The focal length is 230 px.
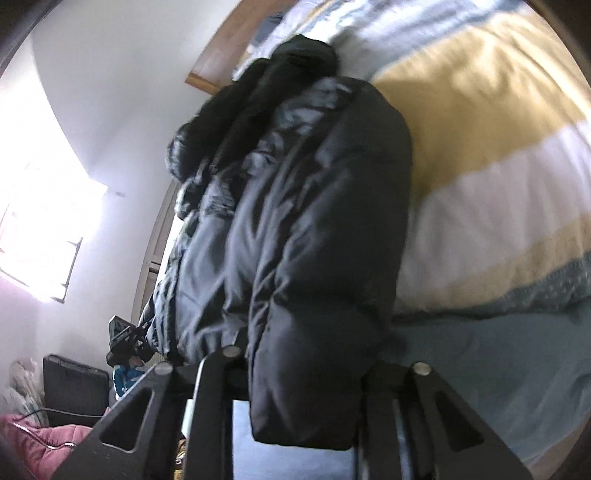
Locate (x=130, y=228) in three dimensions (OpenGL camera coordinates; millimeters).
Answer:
(-1213, 155, -1380)

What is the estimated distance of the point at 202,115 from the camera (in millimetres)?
263

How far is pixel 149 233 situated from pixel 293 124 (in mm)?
1681

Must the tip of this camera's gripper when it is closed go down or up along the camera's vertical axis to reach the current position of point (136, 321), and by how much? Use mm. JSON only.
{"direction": "down", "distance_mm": 466}

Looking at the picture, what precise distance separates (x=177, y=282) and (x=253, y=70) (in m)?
0.327

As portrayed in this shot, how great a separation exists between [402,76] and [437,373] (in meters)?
0.243

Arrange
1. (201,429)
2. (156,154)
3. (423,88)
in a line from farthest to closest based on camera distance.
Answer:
(156,154), (423,88), (201,429)

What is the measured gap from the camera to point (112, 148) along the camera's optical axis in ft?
4.329

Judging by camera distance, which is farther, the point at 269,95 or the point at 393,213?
the point at 269,95

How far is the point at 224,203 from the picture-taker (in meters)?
0.219

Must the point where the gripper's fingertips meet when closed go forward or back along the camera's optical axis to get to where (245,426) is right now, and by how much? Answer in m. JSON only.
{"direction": "forward", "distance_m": 0.035}

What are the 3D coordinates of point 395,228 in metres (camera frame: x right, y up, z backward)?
(0.045, 0.009, -0.093)

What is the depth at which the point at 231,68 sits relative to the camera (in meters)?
1.463

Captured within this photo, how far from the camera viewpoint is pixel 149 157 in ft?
5.159

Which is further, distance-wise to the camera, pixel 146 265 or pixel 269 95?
pixel 146 265

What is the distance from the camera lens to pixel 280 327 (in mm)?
77

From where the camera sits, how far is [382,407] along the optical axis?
53 millimetres

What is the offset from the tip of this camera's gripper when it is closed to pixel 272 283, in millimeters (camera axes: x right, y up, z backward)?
(-9, 22, 36)

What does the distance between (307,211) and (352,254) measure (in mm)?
28

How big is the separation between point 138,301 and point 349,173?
1.683 m

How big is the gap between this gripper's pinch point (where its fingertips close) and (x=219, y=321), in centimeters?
7.1

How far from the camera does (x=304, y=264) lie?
84 mm

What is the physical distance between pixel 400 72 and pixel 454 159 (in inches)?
5.19

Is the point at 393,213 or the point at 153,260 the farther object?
the point at 153,260

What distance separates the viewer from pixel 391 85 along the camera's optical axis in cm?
16.8

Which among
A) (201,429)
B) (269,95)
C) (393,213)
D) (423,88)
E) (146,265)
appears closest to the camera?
(201,429)

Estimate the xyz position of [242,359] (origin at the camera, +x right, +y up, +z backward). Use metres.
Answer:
(-0.020, -0.044, -0.082)
